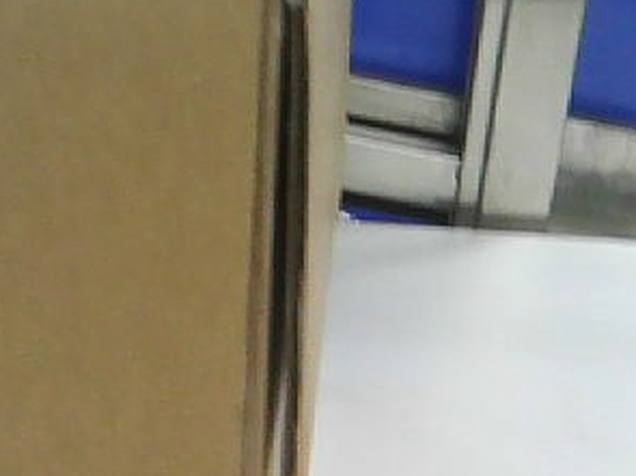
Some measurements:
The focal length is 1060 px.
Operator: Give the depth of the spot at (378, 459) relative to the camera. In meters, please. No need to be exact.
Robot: Depth: 0.49 m.
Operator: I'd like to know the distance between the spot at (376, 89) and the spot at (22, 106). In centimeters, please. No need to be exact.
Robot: Estimated: 57 cm.
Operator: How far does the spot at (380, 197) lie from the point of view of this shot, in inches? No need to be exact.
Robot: 30 in.
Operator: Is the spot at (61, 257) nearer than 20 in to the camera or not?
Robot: yes
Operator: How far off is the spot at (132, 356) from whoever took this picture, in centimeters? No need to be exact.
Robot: Somewhere near 24 cm.
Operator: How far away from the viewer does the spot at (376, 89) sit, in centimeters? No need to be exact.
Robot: Close to 78 cm.
